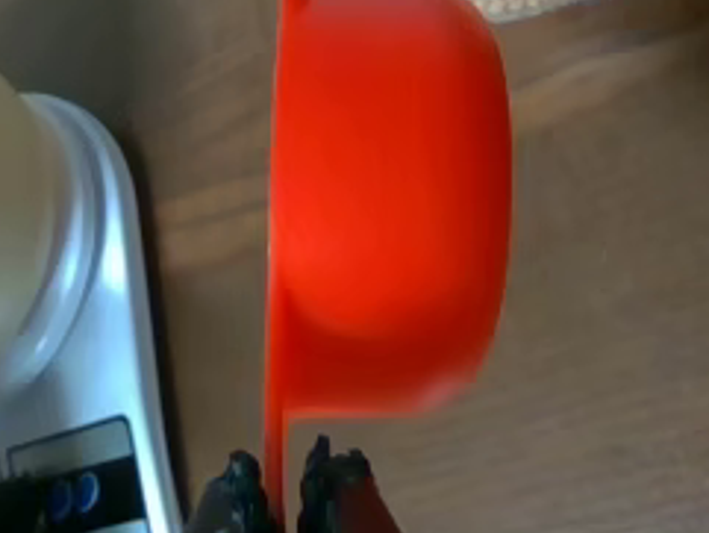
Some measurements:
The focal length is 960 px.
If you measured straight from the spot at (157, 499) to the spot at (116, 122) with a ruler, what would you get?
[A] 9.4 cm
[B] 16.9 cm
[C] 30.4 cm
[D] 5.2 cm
[B] 16.9 cm
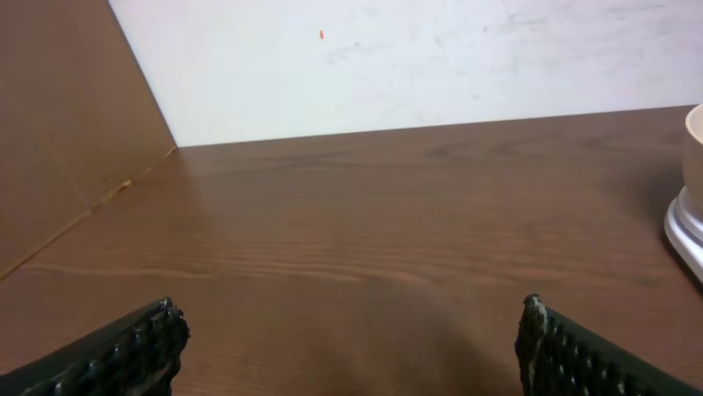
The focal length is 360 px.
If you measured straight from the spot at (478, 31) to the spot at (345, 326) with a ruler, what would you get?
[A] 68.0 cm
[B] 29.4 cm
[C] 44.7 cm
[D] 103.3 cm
[C] 44.7 cm
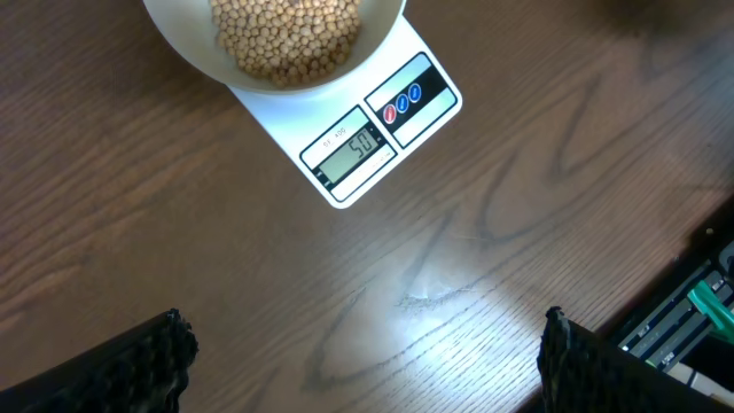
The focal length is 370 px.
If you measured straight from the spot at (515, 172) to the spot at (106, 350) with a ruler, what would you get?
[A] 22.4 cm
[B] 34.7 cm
[B] 34.7 cm
